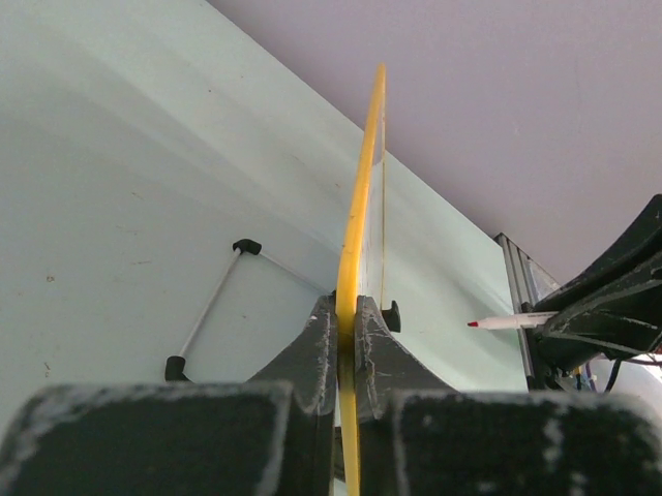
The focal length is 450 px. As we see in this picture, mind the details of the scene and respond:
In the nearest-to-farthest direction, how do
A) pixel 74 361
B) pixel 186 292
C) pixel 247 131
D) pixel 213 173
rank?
1. pixel 74 361
2. pixel 186 292
3. pixel 213 173
4. pixel 247 131

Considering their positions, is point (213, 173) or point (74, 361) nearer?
point (74, 361)

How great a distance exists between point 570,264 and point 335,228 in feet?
1.944

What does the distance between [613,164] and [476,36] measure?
1.074 ft

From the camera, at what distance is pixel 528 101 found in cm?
72.8

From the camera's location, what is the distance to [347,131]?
0.726 m

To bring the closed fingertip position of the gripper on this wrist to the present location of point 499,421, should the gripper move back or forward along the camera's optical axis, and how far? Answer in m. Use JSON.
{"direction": "back", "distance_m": 0.117}

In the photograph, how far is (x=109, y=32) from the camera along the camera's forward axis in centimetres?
48.7

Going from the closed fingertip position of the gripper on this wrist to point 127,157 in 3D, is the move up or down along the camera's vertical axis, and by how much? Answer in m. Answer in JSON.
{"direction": "up", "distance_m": 0.095}

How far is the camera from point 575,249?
2.760ft

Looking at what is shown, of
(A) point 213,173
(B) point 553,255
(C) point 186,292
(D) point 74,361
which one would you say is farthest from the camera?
(B) point 553,255

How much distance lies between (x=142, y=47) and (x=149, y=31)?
44 millimetres

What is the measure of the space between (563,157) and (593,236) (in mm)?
176

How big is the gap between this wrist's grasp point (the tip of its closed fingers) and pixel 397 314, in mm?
298

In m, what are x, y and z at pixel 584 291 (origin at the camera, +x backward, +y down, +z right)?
(-0.307, 0.031, 0.182)

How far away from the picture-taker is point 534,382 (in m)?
0.550

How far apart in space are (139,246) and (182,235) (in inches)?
1.55

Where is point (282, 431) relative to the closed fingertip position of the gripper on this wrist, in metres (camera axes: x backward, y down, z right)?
(0.113, -0.004, -0.010)

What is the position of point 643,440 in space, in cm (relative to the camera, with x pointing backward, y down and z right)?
(-3.0, 1.4, 2.2)

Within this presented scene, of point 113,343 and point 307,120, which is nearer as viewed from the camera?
point 113,343

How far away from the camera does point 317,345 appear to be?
0.098 meters

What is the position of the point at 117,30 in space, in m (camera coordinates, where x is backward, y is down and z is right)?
(-0.500, -0.240, -0.235)

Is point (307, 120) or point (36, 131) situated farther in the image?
point (307, 120)

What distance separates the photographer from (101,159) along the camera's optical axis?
14.16 inches

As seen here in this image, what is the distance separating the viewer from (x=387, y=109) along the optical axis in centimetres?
78.7

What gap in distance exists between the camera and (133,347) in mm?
275
